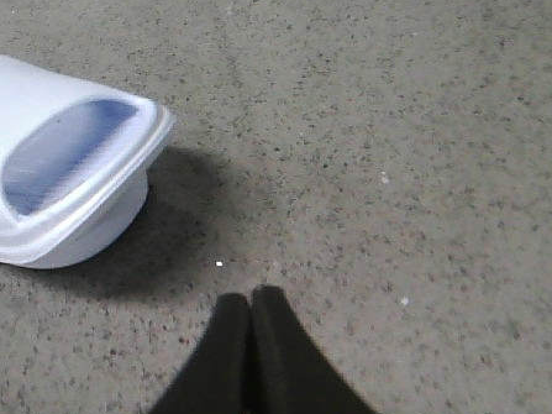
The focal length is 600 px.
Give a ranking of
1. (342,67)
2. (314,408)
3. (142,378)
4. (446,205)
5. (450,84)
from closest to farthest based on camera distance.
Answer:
(314,408), (142,378), (446,205), (450,84), (342,67)

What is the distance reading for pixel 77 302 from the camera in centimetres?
29.3

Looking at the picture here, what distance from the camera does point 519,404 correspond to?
0.730 feet

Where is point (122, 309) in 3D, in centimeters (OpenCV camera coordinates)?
(-7.2, 4.8, 28.5)

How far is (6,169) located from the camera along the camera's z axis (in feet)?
0.76

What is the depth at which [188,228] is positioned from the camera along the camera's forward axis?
30.8 cm

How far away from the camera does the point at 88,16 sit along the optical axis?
474 mm

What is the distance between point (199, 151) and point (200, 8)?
6.10 inches

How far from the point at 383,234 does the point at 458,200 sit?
1.51 inches

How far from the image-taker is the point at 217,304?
0.355ft

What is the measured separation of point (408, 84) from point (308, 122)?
0.06 metres

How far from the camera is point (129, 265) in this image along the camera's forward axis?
301 millimetres

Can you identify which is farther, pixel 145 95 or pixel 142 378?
pixel 145 95

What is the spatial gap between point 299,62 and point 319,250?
0.477 ft

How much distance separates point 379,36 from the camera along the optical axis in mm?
375

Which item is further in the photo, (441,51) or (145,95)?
(145,95)

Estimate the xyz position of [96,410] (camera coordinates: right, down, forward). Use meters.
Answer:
(-0.074, 0.084, 0.255)

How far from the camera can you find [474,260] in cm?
26.2

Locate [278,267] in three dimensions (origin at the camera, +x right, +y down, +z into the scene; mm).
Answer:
(1, 28, 281)

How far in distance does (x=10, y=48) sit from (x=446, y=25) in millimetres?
331

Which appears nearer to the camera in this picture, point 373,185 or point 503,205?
point 503,205

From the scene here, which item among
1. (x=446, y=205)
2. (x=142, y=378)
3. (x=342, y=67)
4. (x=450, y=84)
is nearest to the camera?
(x=142, y=378)
